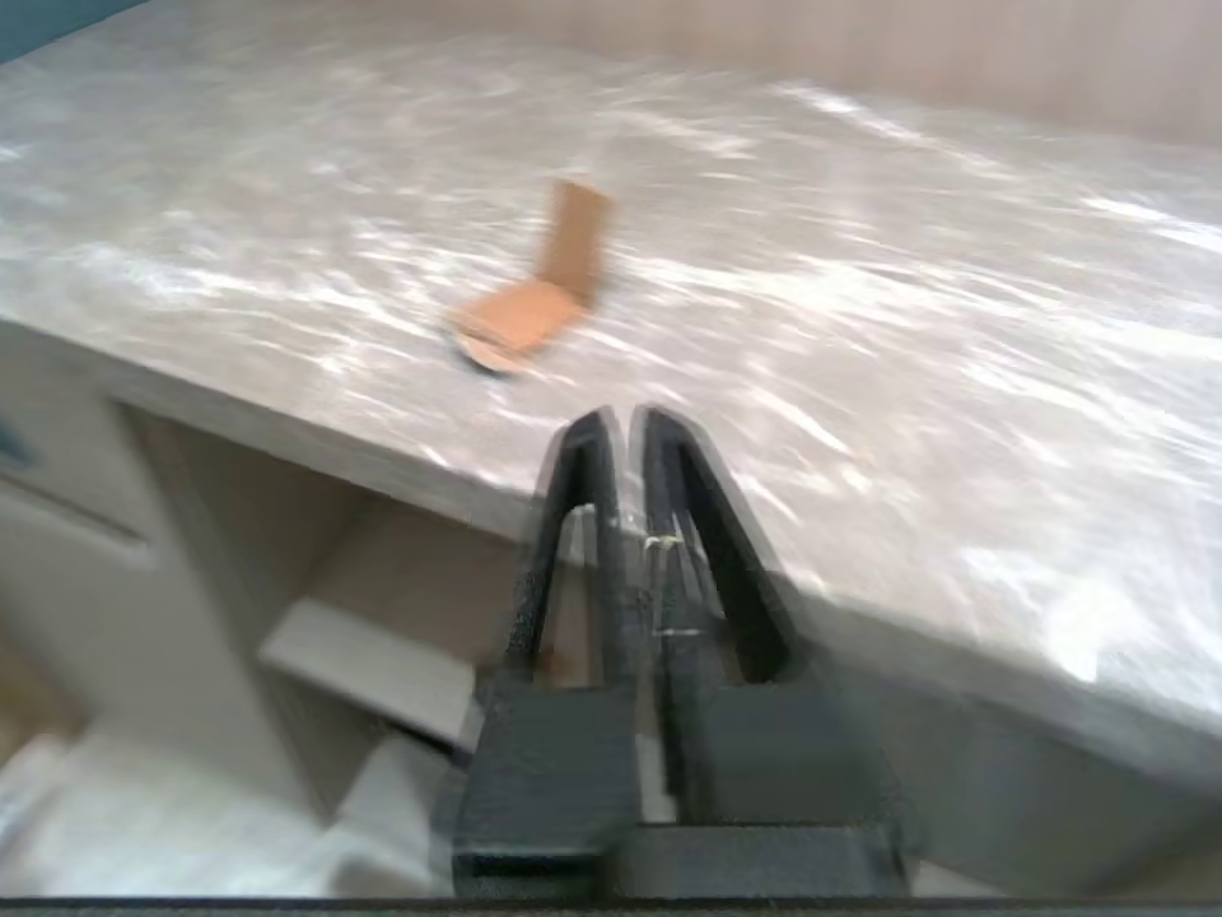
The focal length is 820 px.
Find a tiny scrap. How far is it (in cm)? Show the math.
Pixel: (511, 320)
Opposite edges: (479, 365), (611, 201)
Apparent span = √((611 − 479)² + (365 − 201)²) = 211 px
Actual span ≈ 10.9 cm
Distance = focal length × actual span ÷ apparent span = 820 × 10.9 ÷ 211 = 42.4 cm
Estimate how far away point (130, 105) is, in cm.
61.7
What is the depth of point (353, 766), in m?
1.05
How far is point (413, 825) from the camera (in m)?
1.05
